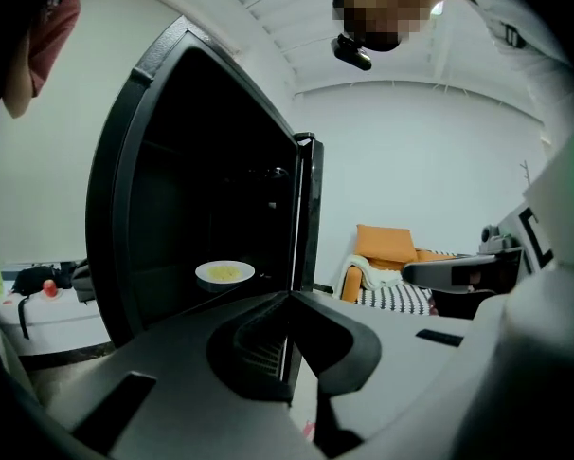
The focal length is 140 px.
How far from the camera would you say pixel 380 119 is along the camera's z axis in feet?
3.955

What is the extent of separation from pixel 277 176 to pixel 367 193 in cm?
134.8

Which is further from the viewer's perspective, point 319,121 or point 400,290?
point 319,121

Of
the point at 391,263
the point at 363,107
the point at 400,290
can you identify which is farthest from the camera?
the point at 363,107

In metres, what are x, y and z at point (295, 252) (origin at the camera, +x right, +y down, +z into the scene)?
(0.020, 0.058, 0.363)

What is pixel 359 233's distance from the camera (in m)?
1.230

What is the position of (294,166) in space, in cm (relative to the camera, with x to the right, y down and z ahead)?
(1.8, -16.0, 34.0)

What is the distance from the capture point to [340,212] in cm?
147.1

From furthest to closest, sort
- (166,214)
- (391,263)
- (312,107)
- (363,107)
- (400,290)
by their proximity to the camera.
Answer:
(312,107)
(363,107)
(391,263)
(400,290)
(166,214)

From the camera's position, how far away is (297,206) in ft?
1.164

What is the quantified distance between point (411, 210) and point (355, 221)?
586mm

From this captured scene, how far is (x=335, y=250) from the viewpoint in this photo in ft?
4.913

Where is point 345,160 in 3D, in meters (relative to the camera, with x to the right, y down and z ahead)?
(0.650, -0.770, 1.428)

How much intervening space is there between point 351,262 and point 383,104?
6.130 ft

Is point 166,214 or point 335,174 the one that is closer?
point 166,214

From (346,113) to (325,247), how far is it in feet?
5.456

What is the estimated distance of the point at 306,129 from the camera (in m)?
1.614

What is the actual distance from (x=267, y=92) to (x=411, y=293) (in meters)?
2.222

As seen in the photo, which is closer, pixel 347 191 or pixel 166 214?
pixel 166 214

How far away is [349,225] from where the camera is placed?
1.433 metres

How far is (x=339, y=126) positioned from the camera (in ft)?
4.687

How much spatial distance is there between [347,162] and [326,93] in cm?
115.0

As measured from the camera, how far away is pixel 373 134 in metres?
1.261
